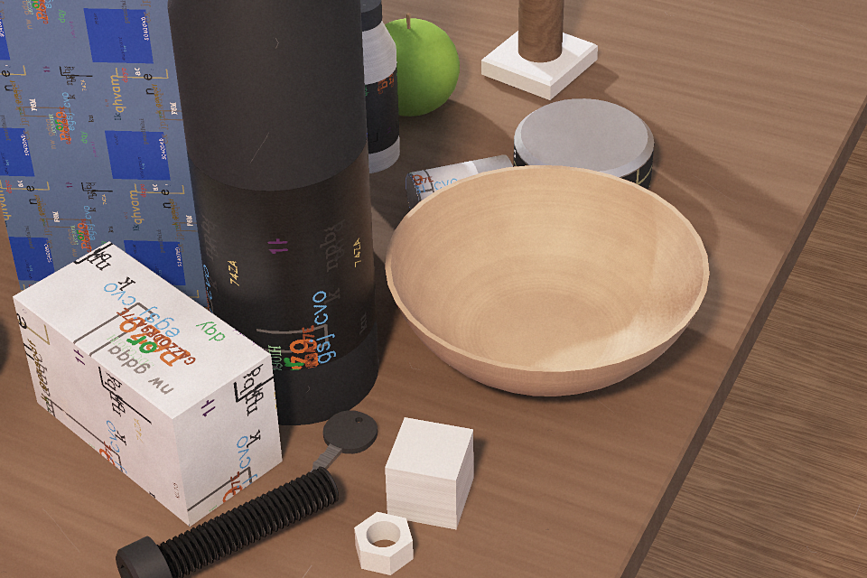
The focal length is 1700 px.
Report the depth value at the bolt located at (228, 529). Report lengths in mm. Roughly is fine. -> 810
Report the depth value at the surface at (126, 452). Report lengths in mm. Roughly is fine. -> 852
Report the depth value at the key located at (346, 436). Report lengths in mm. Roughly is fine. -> 883
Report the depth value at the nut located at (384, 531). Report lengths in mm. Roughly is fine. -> 830
